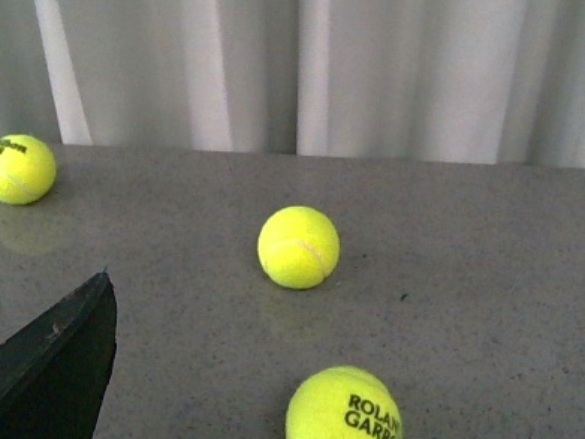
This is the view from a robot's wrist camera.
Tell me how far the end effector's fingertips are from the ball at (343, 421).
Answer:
Close to 25.5 centimetres.
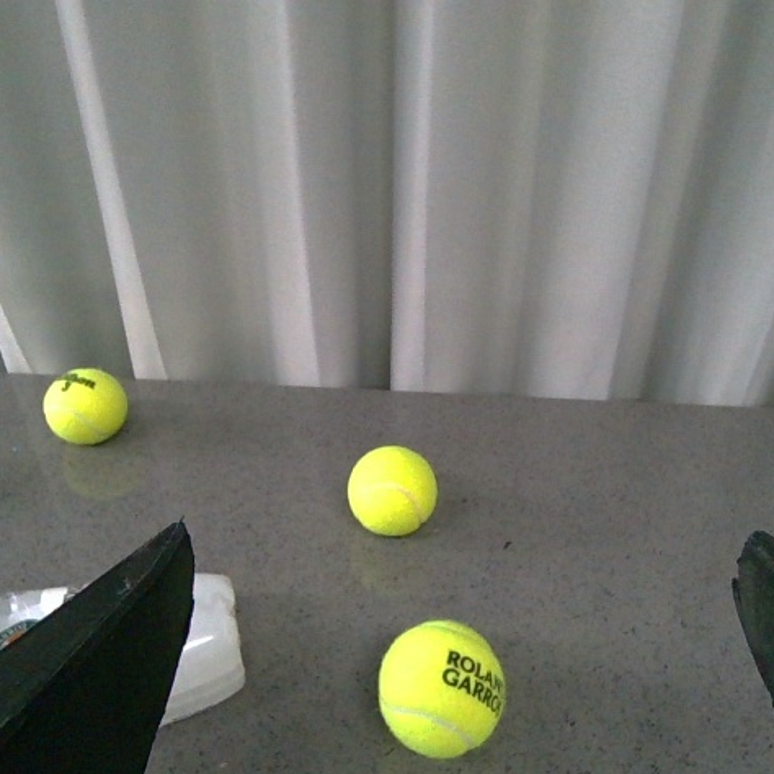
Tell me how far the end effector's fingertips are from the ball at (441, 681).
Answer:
Close to 25.3 centimetres.
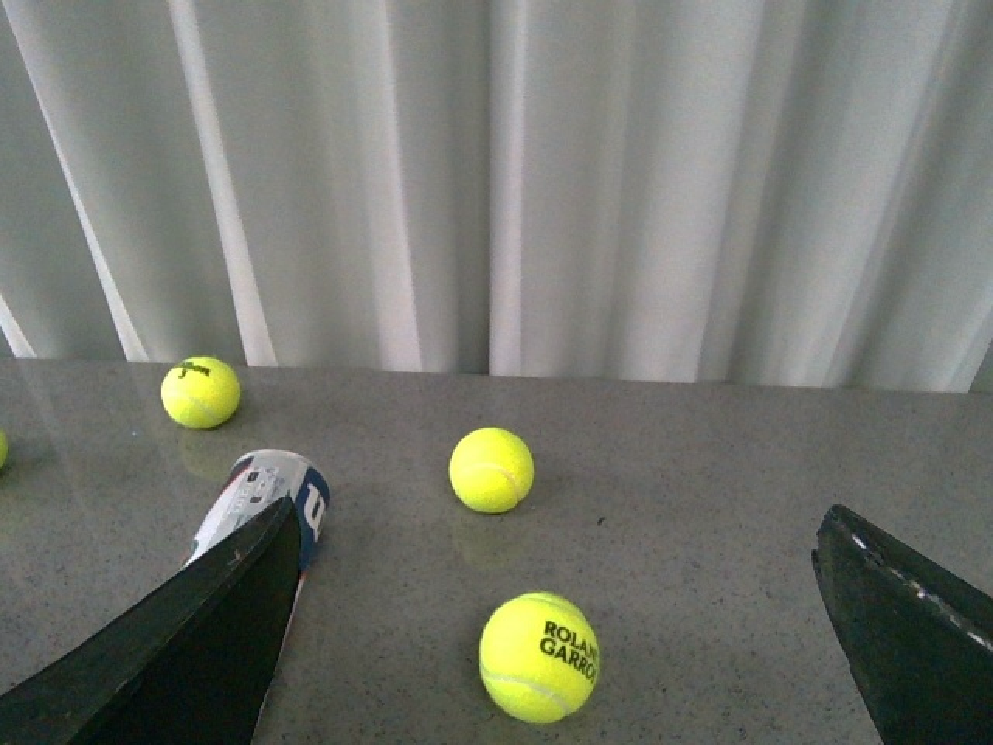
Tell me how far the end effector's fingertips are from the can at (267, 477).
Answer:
Close to 37.0 centimetres.
